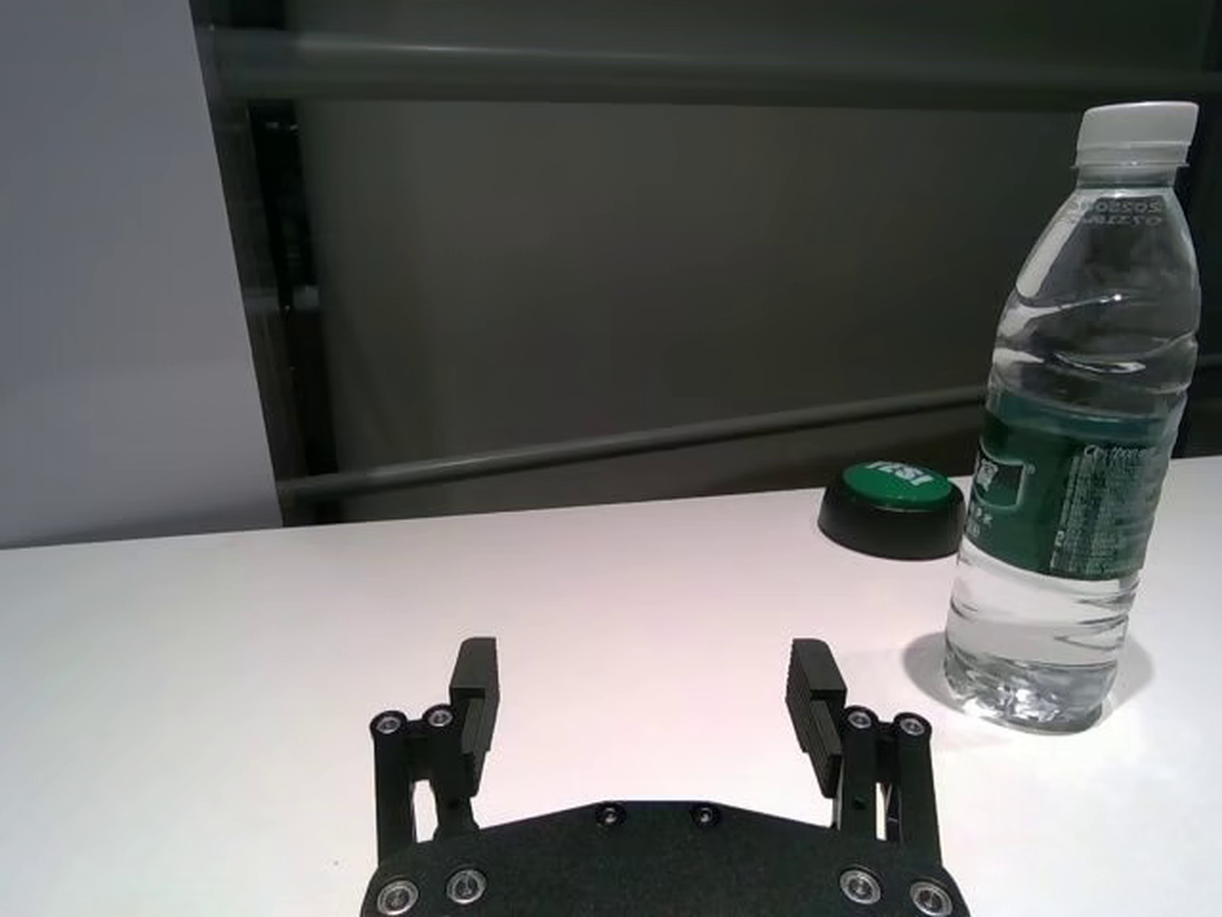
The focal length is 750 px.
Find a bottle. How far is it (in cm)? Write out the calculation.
Pixel: (1070, 440)
Endpoints: (1023, 728), (1142, 103)
Size in pixels = sqrt((1142 - 1023)^2 + (728 - 103)^2) = 636 px
Physical size ≈ 22.8 cm
Depth = focal length * physical size / size in pixels = 750 * 22.8 / 636 = 26.9 cm
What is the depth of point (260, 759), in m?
0.29
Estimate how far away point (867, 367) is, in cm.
108.8
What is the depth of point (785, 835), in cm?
10.3
